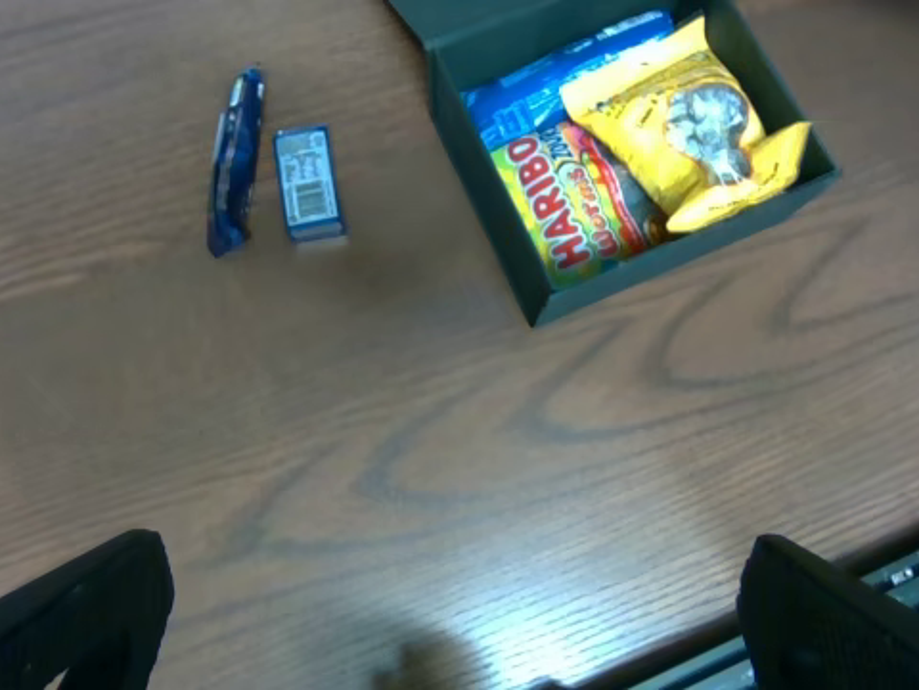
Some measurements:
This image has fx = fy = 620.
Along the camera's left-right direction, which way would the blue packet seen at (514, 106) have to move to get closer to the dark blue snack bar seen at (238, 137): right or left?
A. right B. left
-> B.
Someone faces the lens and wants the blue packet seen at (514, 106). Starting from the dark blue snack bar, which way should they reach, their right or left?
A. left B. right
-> A.
